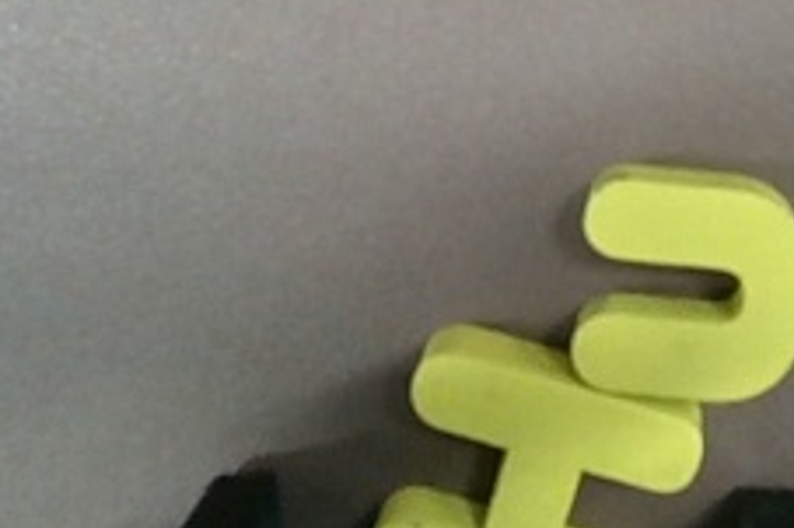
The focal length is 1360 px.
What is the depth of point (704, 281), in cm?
14.7
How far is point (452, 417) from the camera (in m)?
0.144
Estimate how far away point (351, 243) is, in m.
0.149
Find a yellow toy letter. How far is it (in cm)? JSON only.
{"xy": [666, 218], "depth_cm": 13.9}
